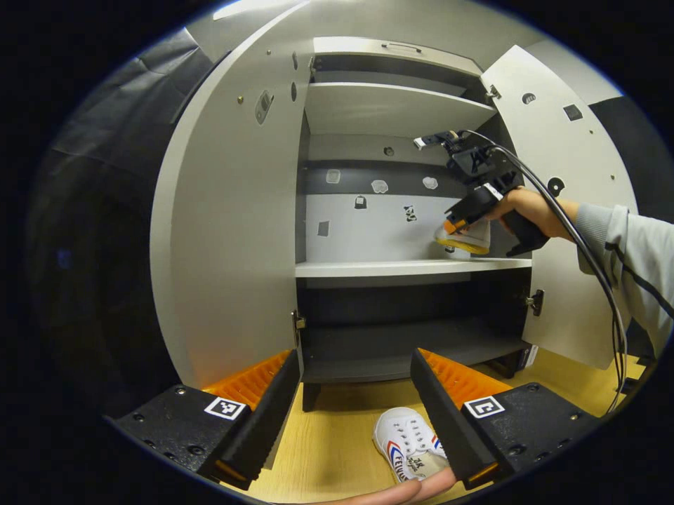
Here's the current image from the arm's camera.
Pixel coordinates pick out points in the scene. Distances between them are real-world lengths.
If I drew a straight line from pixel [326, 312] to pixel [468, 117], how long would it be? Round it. 28 inches
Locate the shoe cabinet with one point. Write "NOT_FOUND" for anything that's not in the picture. [397, 105]
